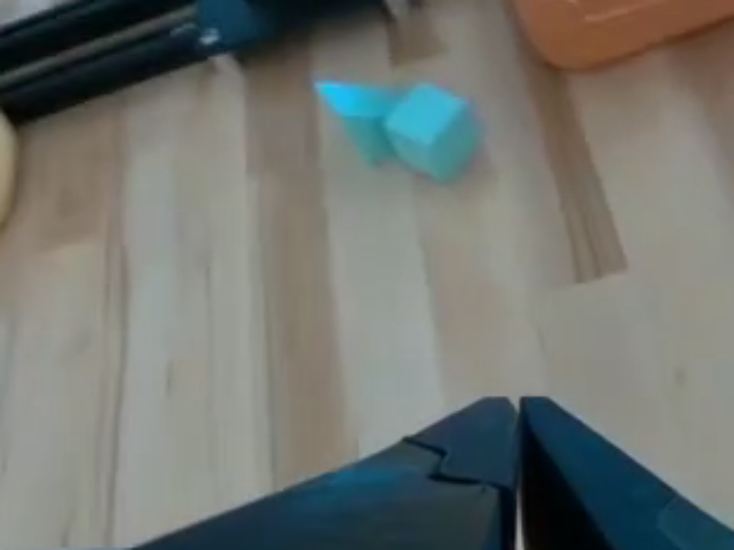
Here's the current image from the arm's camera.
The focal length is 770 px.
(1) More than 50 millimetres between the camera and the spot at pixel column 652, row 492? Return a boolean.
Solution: true
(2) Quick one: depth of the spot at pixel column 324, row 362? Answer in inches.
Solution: 13.6 inches
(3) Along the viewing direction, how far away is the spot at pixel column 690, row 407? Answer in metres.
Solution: 0.278 metres
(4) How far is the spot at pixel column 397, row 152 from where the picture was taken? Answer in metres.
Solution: 0.387 metres
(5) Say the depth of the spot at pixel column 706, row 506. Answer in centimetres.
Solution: 26.0 centimetres
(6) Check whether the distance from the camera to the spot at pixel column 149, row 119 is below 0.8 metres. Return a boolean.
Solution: true
